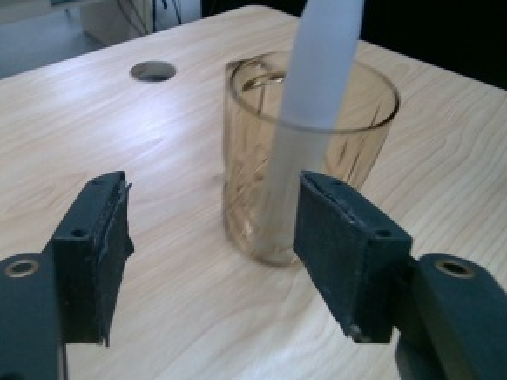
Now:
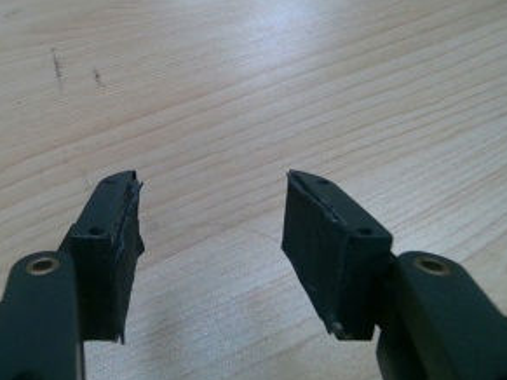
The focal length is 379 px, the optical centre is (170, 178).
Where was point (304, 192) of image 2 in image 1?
on the gripper
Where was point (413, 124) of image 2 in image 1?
out of view
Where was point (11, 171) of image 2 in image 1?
out of view
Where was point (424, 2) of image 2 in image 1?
[132, 369]
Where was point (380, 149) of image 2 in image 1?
out of view
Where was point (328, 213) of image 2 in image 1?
on the gripper
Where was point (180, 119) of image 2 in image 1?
out of view
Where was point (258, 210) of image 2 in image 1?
out of view
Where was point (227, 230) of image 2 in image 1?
out of view
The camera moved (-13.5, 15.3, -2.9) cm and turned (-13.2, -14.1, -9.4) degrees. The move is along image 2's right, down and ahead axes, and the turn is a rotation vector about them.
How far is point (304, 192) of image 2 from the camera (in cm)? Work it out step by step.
Match in image 1: it moves with the camera, so can't triangulate
Estimated depth ≈ 9.0 cm
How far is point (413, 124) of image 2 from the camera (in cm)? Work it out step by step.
Match in image 1: out of view, so can't triangulate
Estimated depth ≈ 17.3 cm
